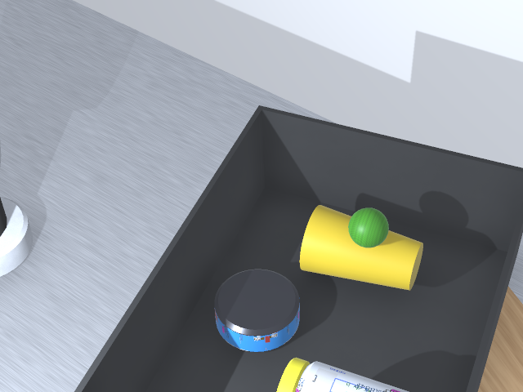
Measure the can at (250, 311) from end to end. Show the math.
True size ≈ 8.3 cm
Edges: (215, 311), (299, 311)
Size in pixels = 299 - 215 = 84 px
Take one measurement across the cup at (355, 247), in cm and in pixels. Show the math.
True size ≈ 12.0 cm
Edges: (304, 235), (419, 264)
Size in pixels = √((419 - 304)² + (264 - 235)²) = 119 px
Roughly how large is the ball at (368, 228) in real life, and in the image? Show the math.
True size ≈ 3.8 cm
Edges: (359, 210), (377, 245)
Size in pixels = √((377 - 359)² + (245 - 210)²) = 39 px
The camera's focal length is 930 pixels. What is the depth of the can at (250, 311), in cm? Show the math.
Distance = focal length · true size / size in pixels = 930 · 8.3 / 84 = 91.9 cm
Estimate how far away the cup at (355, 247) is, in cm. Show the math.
Distance = focal length · true size / size in pixels = 930 · 12.0 / 119 = 93.8 cm
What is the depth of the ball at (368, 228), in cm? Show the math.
Distance = focal length · true size / size in pixels = 930 · 3.8 / 39 = 90.6 cm
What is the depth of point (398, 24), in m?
1.359
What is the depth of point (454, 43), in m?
1.313
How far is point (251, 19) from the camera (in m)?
1.557
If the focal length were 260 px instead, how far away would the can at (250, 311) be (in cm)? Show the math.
Distance = focal length · true size / size in pixels = 260 · 8.3 / 84 = 25.7 cm
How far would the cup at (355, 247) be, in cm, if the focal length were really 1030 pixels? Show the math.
Distance = focal length · true size / size in pixels = 1030 · 12.0 / 119 = 103.9 cm
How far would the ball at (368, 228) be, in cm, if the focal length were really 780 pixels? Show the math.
Distance = focal length · true size / size in pixels = 780 · 3.8 / 39 = 76.0 cm
